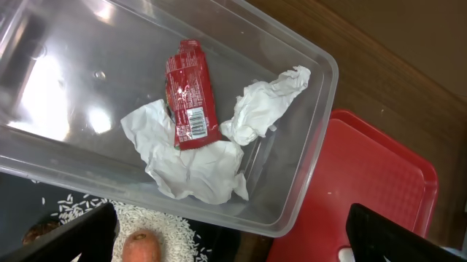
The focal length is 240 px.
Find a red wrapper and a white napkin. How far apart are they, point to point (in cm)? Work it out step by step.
Red wrapper: pixel (188, 91), depth ≈ 24.9 cm
White napkin: pixel (195, 172), depth ≈ 26.1 cm
Gap in the image plane ≈ 8.7 cm
Depth gap = 26.1 - 24.9 = 1.2 cm
Straight-line distance = √(gap in the image plane² + depth gap²) = √(8.7² + 1.2²) = 8.8 cm
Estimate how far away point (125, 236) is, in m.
0.256
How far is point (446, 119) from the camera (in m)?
0.473
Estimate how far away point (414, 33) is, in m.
0.439
